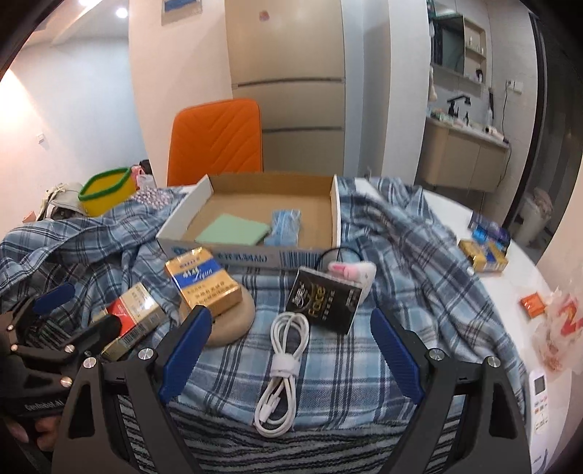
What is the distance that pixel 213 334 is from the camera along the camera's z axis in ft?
0.614

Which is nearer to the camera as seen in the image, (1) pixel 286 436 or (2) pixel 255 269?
(1) pixel 286 436

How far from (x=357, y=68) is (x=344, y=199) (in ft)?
4.511

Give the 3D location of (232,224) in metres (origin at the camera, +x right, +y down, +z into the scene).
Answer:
(-0.088, -0.032, 0.327)

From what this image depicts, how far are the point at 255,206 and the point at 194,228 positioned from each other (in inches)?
4.28

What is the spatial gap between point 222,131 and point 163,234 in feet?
1.494

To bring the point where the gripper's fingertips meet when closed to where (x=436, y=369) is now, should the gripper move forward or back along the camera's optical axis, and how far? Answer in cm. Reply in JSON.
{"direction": "back", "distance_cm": 7.2}

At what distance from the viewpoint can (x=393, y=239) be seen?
286mm

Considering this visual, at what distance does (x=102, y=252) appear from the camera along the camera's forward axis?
0.244m

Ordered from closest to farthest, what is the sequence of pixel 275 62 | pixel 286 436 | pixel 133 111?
pixel 286 436 < pixel 275 62 < pixel 133 111

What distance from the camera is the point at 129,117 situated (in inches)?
85.77

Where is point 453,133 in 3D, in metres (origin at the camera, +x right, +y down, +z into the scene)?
(0.937, -0.647, 0.919)

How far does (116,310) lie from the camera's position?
184mm

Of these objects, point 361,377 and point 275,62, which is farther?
point 275,62

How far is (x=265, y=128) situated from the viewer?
943 mm

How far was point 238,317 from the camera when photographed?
0.202 meters

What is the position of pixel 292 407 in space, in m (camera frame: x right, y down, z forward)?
(0.001, 0.120, 0.135)

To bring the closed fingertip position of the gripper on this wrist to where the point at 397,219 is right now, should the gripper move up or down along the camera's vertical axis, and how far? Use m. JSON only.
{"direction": "up", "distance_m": 0.073}

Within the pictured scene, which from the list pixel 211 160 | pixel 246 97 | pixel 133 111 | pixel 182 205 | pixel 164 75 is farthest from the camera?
pixel 133 111

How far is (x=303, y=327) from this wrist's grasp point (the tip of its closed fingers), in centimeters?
7.2

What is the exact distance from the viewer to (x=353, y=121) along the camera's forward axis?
137.0 centimetres

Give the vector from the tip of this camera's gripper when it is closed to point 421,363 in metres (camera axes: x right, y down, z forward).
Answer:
(0.046, 0.006, -0.067)

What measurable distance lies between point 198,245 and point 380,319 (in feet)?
0.740

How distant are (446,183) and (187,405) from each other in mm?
1597

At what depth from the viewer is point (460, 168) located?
42.17 inches

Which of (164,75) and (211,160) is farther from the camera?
(164,75)

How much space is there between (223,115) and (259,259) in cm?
53.5
